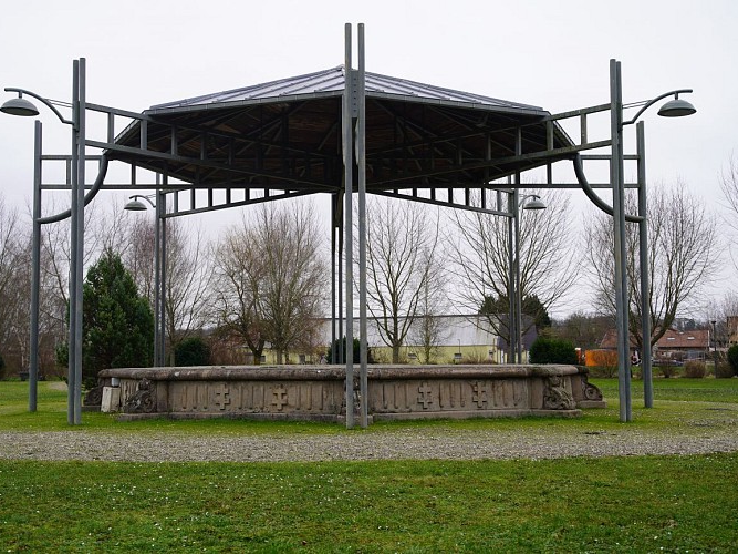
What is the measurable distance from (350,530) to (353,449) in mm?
4406

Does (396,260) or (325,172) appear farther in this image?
(396,260)

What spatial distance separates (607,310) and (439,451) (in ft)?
110

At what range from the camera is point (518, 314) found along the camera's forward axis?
22749mm

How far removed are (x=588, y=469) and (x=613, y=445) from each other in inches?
90.0

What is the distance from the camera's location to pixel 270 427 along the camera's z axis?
1352 centimetres

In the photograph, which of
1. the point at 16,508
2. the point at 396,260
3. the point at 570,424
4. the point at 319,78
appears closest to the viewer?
the point at 16,508

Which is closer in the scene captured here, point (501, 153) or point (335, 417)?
point (335, 417)

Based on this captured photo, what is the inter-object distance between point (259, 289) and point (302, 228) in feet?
12.5

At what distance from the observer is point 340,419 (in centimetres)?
1377

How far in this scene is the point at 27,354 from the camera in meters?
57.0

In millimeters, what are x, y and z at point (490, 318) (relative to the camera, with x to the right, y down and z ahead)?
(5392, 1839, 38097)

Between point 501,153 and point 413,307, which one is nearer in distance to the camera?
point 501,153

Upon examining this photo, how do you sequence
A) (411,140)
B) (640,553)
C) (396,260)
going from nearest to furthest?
(640,553) < (411,140) < (396,260)

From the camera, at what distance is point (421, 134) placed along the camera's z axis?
19.0 metres

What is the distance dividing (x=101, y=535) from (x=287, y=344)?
3583cm

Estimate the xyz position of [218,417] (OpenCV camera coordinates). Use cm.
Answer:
(-259, 241, 1469)

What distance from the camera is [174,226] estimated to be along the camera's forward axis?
46.0 m

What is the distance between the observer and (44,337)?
54.2 meters

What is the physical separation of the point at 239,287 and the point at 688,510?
38776 millimetres

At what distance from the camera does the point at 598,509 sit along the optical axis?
6.65 meters

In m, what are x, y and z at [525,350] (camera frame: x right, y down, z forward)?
(9.23, 4.35, 50.90)

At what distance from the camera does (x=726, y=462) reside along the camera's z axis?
9.01 meters
